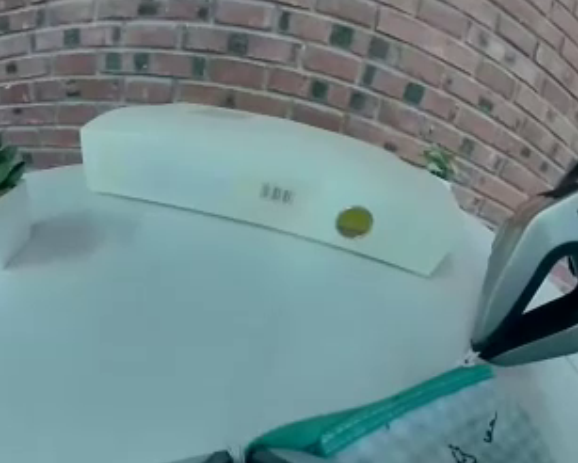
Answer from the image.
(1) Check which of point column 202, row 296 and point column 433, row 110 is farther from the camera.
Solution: point column 433, row 110
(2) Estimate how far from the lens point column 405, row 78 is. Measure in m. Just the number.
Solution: 0.62
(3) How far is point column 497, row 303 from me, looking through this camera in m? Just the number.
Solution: 0.15
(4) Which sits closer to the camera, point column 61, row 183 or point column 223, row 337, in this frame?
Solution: point column 223, row 337
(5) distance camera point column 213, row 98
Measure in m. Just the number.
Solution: 0.62
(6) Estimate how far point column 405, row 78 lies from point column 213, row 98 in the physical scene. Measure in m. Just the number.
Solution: 0.41
